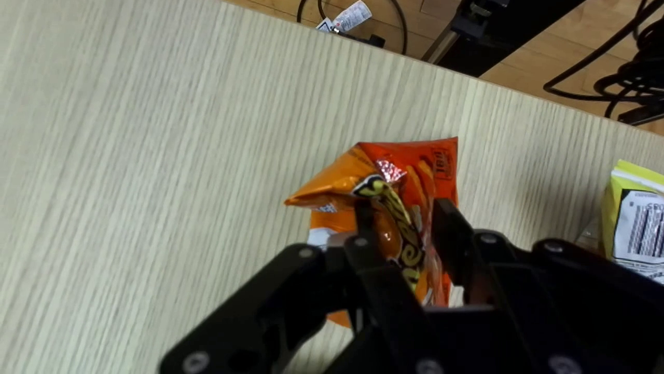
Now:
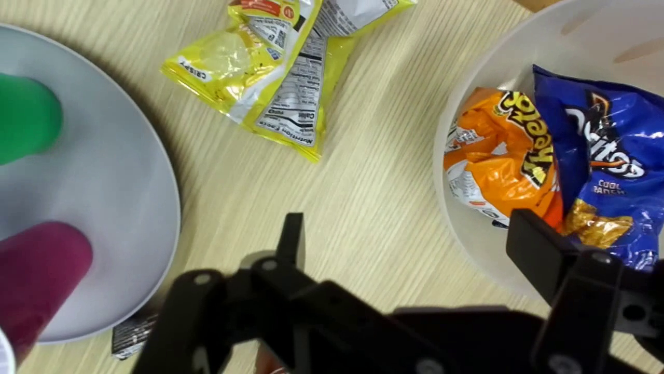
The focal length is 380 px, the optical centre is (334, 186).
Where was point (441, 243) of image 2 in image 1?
out of view
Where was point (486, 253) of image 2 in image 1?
out of view
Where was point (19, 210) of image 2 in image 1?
out of view
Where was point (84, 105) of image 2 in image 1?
out of view
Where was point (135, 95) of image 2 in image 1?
out of view
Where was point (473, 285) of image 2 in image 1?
out of view
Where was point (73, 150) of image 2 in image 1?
out of view
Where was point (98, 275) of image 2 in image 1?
out of view
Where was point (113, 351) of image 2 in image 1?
out of view
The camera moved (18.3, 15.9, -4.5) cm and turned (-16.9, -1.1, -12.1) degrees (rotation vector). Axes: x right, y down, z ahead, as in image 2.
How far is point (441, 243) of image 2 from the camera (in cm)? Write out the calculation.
Match in image 1: out of view, so can't triangulate
Depth ≈ 35.0 cm
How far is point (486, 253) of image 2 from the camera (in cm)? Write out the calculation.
Match in image 1: out of view, so can't triangulate
Depth ≈ 28.5 cm
